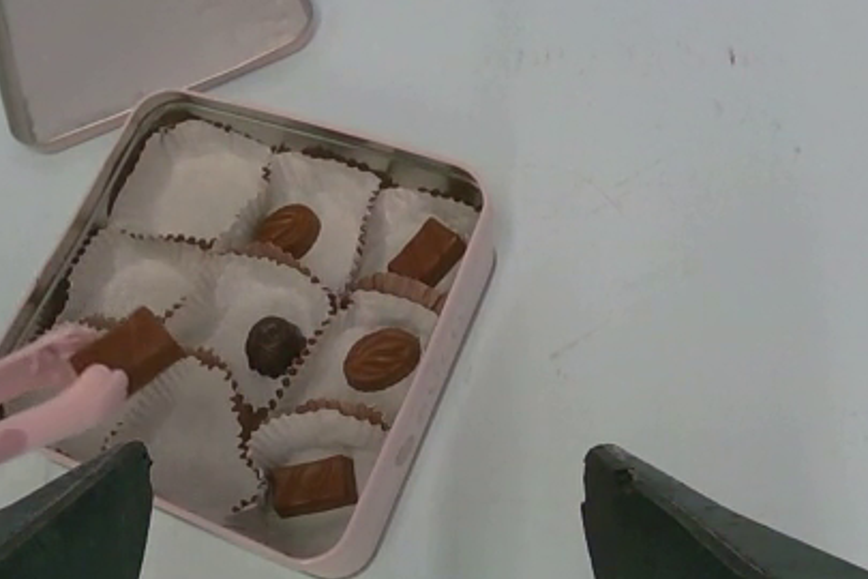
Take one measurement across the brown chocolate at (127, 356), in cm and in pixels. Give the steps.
True size: about 2.3 cm
Endpoints: (108, 330), (146, 382)
Apparent size = sqrt((146 - 108)^2 + (382 - 330)^2) = 64 px
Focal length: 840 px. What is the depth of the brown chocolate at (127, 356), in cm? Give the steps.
Distance from the camera = focal length * true size / apparent size = 840 * 2.3 / 64 = 30.2 cm
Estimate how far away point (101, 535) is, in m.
0.124
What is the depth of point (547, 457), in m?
0.363
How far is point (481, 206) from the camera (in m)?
0.369
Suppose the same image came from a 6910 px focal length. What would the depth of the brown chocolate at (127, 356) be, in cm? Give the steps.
Distance from the camera = focal length * true size / apparent size = 6910 * 2.3 / 64 = 248.3 cm
